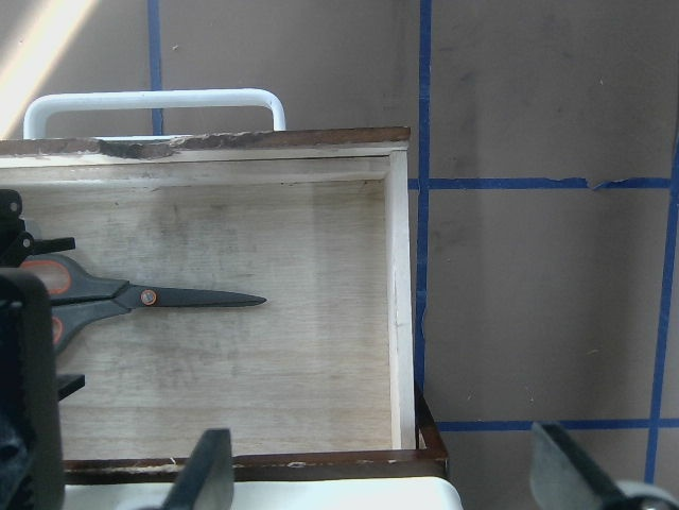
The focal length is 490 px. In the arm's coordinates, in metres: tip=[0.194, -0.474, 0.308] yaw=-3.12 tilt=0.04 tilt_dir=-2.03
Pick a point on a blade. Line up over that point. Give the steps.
Blade: at (138, 296)
Spot straight below the gripper: (356, 320)
Offset right in the image ≈ -0.150 m
Offset up in the image ≈ 0.021 m
Image right, in the arm's axes = (cos(yaw), sin(yaw)) = (cos(-3.12), sin(-3.12)) = (-1.000, -0.022)
Image up, in the arm's axes = (-sin(yaw), cos(yaw)) = (0.022, -1.000)
Move = offset right * image right + offset up * image up = -0.150 * (-1.000, -0.022) + 0.021 * (0.022, -1.000) = (0.150, -0.018) m
New position = tip + move = (0.194, -0.474) + (0.150, -0.018) = (0.344, -0.492) m
Length of the move = sqrt(0.150^2 + (-0.018)^2) = 0.151 m
Lined up already (within 0.02 m)? 0.151 >= 0.02, so no
